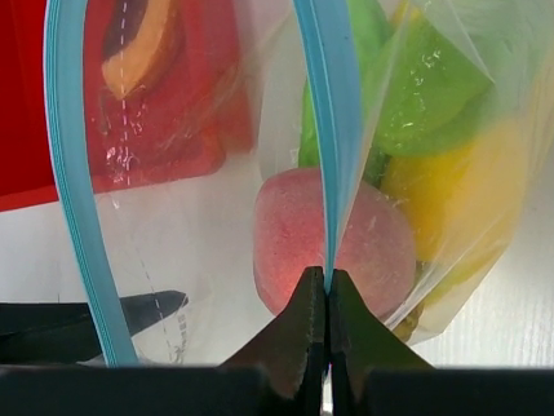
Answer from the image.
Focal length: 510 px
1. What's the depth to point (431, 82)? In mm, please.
218 mm
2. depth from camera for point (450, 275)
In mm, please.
237 mm
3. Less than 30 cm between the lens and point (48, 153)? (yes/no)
No
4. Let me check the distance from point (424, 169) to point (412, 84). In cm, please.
3.8 cm
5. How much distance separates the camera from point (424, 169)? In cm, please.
22.1 cm
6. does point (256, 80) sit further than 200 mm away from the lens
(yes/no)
Yes
